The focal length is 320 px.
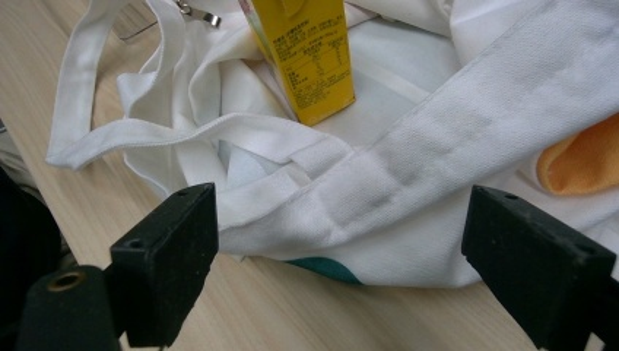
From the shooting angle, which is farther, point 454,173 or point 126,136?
point 126,136

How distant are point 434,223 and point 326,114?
107mm

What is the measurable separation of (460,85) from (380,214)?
0.061 m

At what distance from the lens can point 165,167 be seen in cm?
18.4

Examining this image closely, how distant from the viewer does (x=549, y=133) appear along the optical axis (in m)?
0.117

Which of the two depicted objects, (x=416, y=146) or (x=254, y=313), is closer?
(x=416, y=146)

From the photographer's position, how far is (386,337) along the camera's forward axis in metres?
0.151

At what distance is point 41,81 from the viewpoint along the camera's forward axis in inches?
11.02

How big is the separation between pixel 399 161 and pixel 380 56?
137 mm

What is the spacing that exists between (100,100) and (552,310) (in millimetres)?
309

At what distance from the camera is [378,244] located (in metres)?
0.143

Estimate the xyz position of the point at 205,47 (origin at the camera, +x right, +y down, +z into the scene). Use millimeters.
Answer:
(-81, -99, 245)

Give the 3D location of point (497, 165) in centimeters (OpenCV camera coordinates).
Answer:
(7.3, -0.4, 12.3)

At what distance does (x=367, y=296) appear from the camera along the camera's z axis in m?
0.161

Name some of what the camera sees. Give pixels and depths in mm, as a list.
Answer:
- carton (307, 59): 169 mm

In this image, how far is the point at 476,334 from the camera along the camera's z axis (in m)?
0.146

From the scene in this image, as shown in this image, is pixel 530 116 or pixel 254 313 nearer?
pixel 530 116

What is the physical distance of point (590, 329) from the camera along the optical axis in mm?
64
